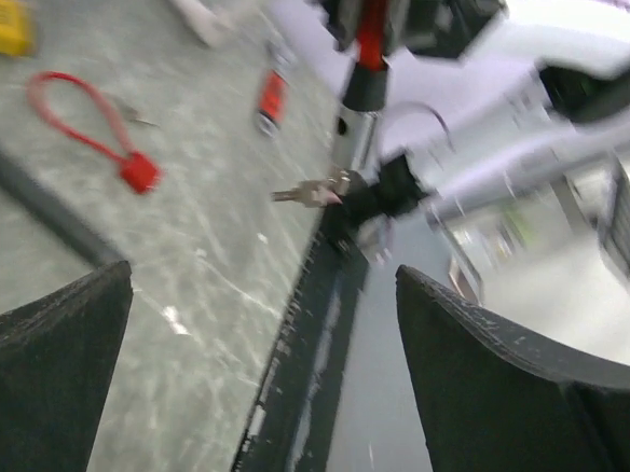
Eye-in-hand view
For the yellow plastic-cased padlock, what's the left/right correction for the gripper? I need it in centimeters.
22.4 to the left
65 cm forward along the gripper axis — would that still leave it short of the yellow plastic-cased padlock?
No
